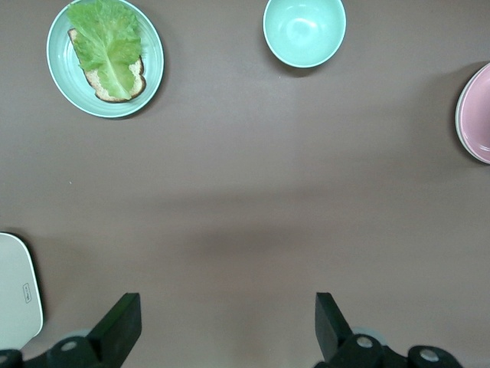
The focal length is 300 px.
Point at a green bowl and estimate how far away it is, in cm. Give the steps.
Location: (303, 30)
Edge pixels: (264, 33), (344, 33)
Size in pixels = 344 - 264 = 80 px
Actual size: about 13.2 cm
Distance = focal length * actual size / size in pixels = 300 * 13.2 / 80 = 49.5 cm
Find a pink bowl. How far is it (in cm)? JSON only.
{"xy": [473, 103], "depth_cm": 54.2}
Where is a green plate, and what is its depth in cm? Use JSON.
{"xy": [69, 77], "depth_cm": 52.8}
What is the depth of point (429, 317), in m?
0.633
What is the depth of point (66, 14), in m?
0.486
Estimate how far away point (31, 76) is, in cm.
53.7
